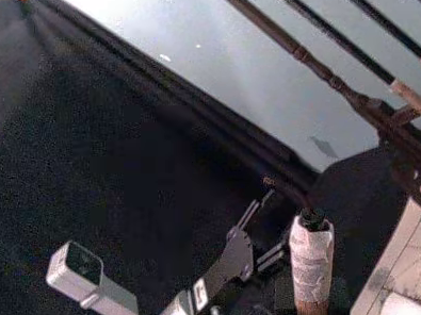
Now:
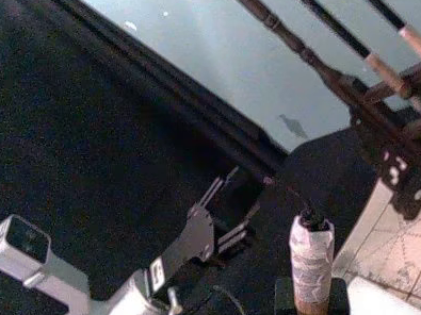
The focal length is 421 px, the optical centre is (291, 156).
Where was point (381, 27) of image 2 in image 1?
[403, 55]
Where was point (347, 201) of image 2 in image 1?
[380, 219]
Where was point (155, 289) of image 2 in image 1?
[198, 309]
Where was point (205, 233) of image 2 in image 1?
[244, 254]
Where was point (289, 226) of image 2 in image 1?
hidden
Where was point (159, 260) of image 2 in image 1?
[201, 280]
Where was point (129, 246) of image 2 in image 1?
[169, 269]
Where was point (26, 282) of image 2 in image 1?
[82, 303]
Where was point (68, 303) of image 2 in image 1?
out of view
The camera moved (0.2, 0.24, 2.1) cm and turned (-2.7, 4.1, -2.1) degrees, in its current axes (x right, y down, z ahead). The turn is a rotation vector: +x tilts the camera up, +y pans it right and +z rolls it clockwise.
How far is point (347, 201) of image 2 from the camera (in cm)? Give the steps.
Same point in image 1: (380, 219)
Lens distortion: small
Without the rotation = (380, 219) rotated by (2.7, -4.1, 2.1) degrees = (347, 201)
Disparity in x = 347 - 347 = 0 px, too small to triangulate
Depth by eye: about 51.2 cm
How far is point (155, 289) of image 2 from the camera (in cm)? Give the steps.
Same point in image 1: (198, 309)
Lens distortion: small
Without the rotation = (198, 309) rotated by (2.7, -4.1, 2.1) degrees = (162, 286)
Disparity in x = 162 - 155 = 7 px, too small to triangulate
Depth by eye: about 41.4 cm
